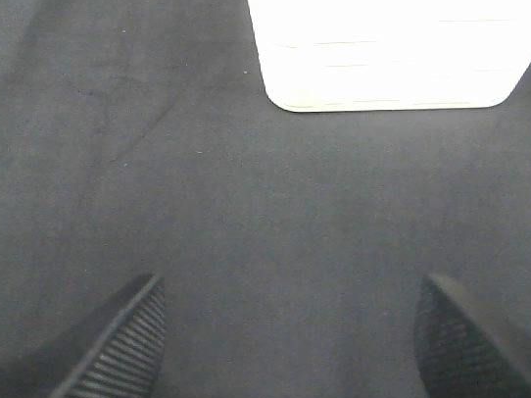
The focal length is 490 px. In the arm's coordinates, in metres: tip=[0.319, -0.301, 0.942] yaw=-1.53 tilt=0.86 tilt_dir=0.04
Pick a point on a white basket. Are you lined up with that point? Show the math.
White basket: pixel (409, 41)
Going straight down, the gripper lands at: (282, 395)
Error right in the picture ≈ 0.089 m
Error up in the picture ≈ 0.225 m
Picture right, in the arm's axes = (cos(yaw), sin(yaw)) = (cos(-1.53), sin(-1.53)) = (0.041, -0.999)
Picture up, in the arm's axes = (-sin(yaw), cos(yaw)) = (0.999, 0.041)
Move = error right × picture right + error up × picture up = 0.089 × (0.041, -0.999) + 0.225 × (0.999, 0.041) = (0.228, -0.080) m
Target = tip + move = (0.319, -0.301) + (0.228, -0.080) = (0.547, -0.381) m
Distance to move = √(0.228² + (-0.080)²) = 0.242 m
Lined up (within 0.02 m)? 0.242 ≥ 0.02, so no
